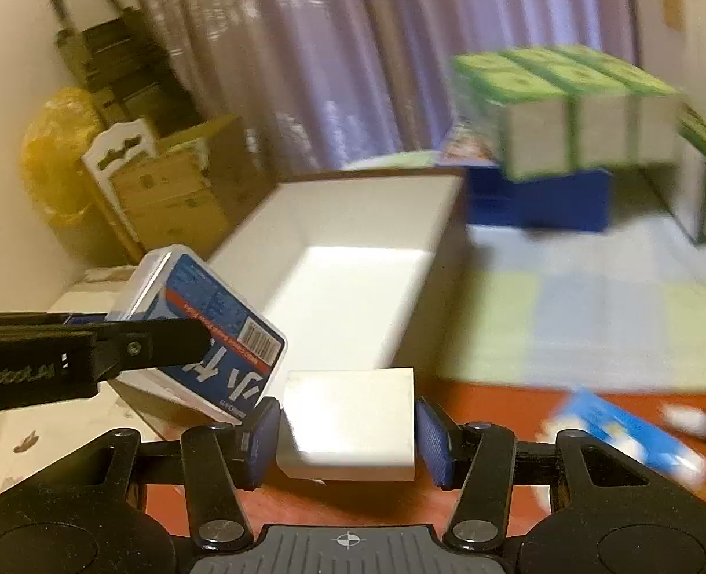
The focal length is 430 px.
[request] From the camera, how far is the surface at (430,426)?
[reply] 11.1 centimetres
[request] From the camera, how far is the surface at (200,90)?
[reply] 173.6 centimetres
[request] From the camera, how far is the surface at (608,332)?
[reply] 36.7 centimetres
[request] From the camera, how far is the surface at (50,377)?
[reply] 11.7 centimetres
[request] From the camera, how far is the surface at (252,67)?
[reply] 157.9 centimetres
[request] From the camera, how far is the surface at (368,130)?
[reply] 164.1 centimetres
